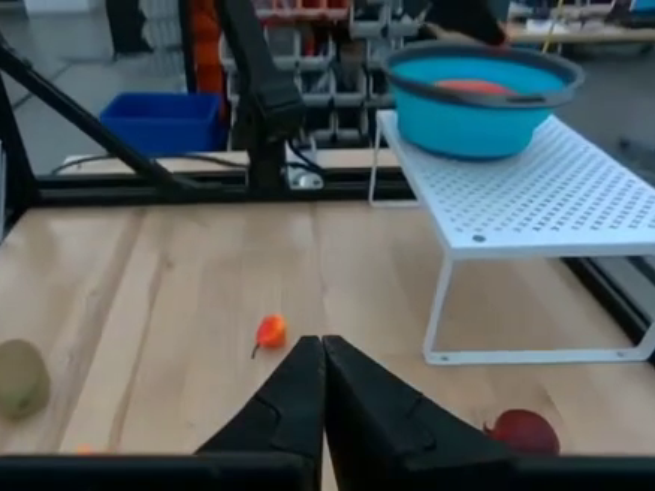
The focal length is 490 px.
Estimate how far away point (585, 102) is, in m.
3.324
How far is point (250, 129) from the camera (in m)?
0.665
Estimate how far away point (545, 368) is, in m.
0.453
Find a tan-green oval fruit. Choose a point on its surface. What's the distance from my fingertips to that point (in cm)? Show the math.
Where the fingertips would meet: pixel (318, 355), depth ≈ 10.9 cm
Tan-green oval fruit: pixel (18, 376), depth ≈ 40.6 cm
Ahead = object depth − fingertip depth = 40.6 − 10.9 = 29.7 cm
Right of the fingertips ≈ -22.4 cm
Down from the fingertips ≈ 6.9 cm
Total distance = √(ahead² + right² + down²) = √(29.7² + (-22.4)² + 6.9²) = 37.8 cm
